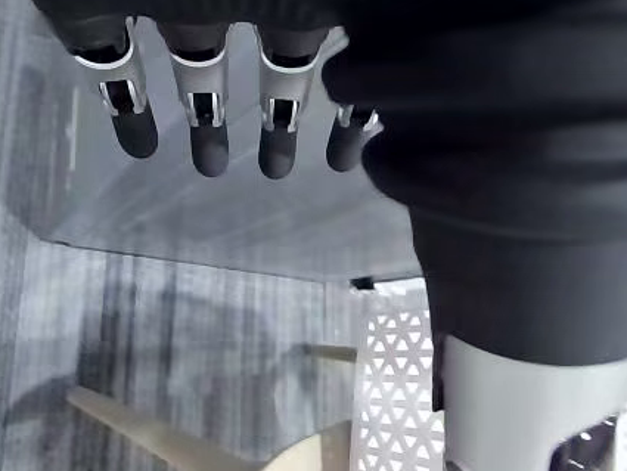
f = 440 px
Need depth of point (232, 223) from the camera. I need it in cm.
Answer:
47.8
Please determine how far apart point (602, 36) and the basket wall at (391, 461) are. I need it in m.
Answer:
0.263
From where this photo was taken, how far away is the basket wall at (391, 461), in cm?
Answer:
25.9
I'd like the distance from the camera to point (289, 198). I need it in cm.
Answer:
40.3
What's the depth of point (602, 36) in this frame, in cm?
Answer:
4.3
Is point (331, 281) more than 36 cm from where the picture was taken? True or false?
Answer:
true
